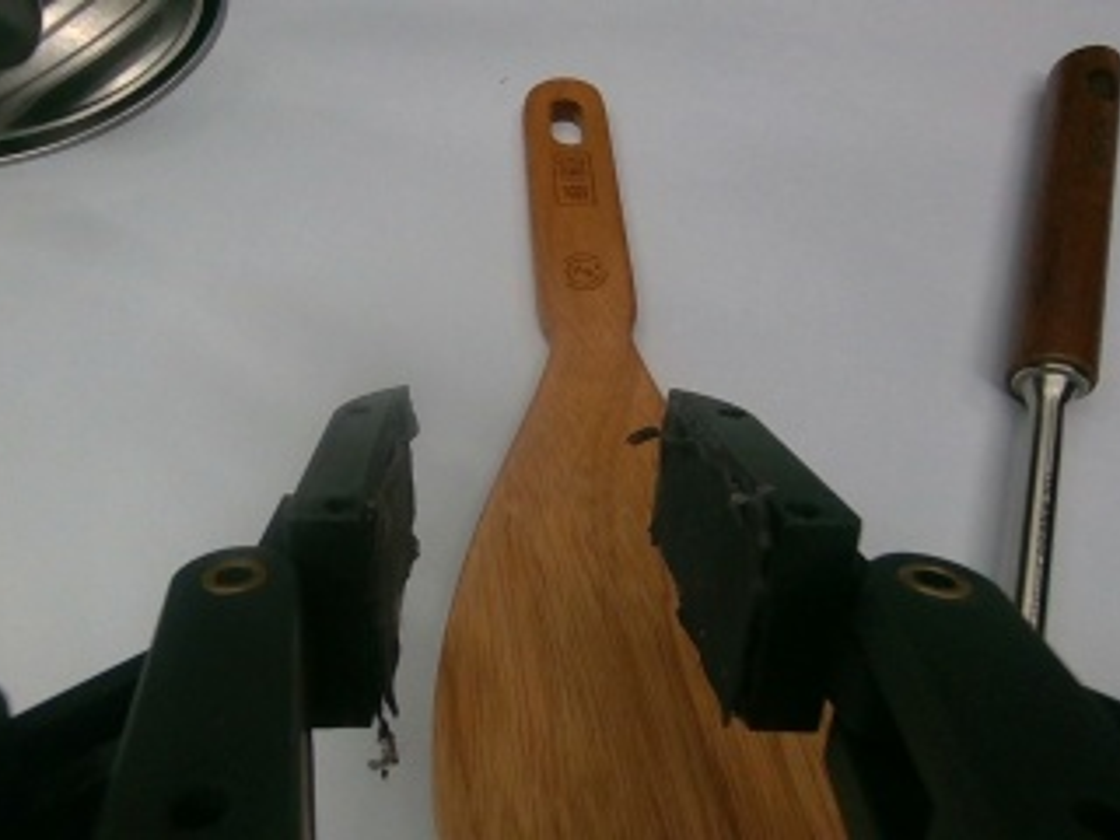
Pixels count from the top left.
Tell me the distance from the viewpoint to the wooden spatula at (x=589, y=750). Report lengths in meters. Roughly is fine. 0.14 m.
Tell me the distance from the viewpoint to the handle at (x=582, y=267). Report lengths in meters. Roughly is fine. 0.19 m.
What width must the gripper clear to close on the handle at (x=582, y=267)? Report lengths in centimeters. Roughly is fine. 2 cm.
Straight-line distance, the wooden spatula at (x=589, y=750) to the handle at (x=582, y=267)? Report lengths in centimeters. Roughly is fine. 11 cm.
